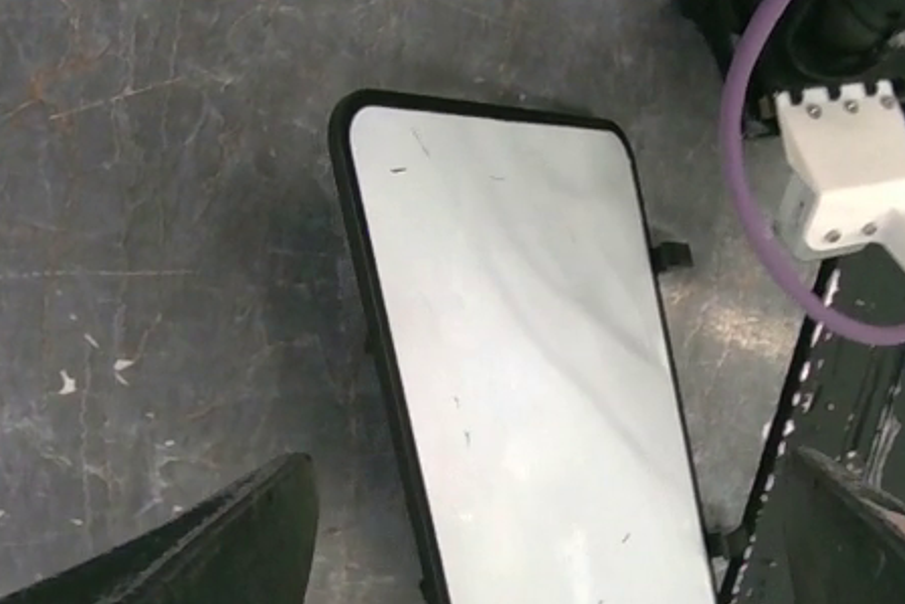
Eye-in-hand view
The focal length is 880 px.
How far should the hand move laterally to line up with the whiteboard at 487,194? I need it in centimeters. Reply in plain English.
The sideways correction needed to align the end effector with the whiteboard at 487,194 is 2.3 cm left.
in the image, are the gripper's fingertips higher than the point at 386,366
No.
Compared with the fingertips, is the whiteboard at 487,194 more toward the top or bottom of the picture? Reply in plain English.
The whiteboard at 487,194 is closer to the top edge than the fingertips.
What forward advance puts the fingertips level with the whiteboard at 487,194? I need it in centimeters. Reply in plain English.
In the gripper's forward direction, the gap from the tips to the whiteboard at 487,194 measures 17.9 cm.
